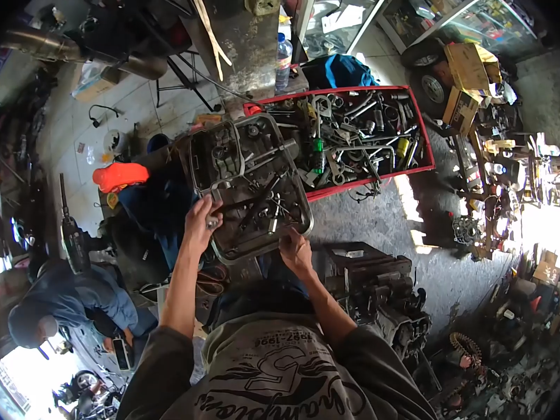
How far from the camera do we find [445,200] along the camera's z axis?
135.9cm

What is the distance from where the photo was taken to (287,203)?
2.079ft

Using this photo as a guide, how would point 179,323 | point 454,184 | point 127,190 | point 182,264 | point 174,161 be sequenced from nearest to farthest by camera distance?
point 179,323 → point 182,264 → point 127,190 → point 174,161 → point 454,184

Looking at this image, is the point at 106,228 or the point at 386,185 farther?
the point at 386,185

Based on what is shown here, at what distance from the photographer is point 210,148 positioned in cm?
56.7

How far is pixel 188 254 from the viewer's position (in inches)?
16.56

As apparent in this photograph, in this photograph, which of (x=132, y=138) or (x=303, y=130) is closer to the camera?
(x=303, y=130)

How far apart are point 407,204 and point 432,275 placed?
2.184 ft

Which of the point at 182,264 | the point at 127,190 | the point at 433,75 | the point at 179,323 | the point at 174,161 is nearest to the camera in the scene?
the point at 179,323

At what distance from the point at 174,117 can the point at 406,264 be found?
146.1 centimetres

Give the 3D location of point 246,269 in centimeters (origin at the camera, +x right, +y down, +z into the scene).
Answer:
(-10.2, 18.0, 63.8)

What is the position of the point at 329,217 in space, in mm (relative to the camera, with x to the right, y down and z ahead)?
(317, 46, 1354)

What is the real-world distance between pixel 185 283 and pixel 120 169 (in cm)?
33.2

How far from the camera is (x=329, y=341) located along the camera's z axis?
0.387m

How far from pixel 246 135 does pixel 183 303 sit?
1.581ft

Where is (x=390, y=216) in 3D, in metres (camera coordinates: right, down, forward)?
(0.767, 0.038, 1.357)

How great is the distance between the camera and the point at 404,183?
1.336m

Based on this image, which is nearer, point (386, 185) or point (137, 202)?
point (137, 202)

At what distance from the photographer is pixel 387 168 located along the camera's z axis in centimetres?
66.8

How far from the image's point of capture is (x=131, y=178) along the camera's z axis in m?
0.492

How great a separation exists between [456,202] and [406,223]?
22.91 inches

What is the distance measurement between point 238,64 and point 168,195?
0.413m

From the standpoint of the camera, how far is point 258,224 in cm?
62.7
